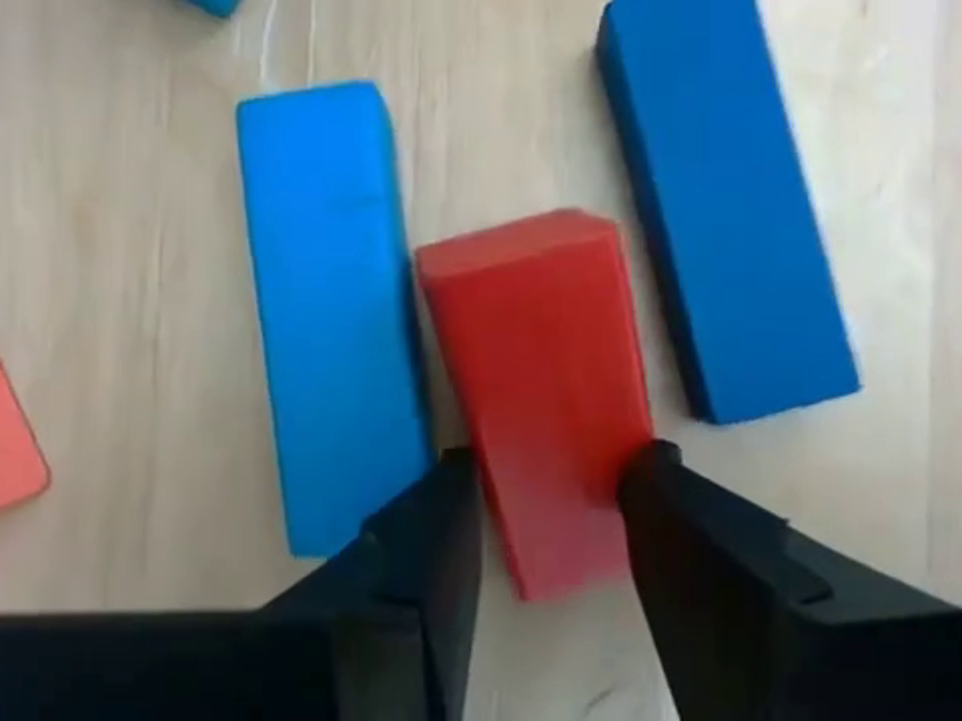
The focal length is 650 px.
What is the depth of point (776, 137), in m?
0.096
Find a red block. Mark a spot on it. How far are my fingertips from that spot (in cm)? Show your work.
Where the fingertips would meet: at (551, 475), depth: about 10.9 cm
Red block: at (538, 381), depth: about 9.2 cm
Forward = object depth - fingertip depth = 9.2 - 10.9 = -1.7 cm
Right of the fingertips: about -0.3 cm
Down from the fingertips: about -1.6 cm
Distance = sqrt(forward^2 + right^2 + down^2) = sqrt((-1.7)^2 + (-0.3)^2 + (-1.6)^2) = 2.4 cm
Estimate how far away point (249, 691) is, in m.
0.036
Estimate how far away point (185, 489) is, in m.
0.112
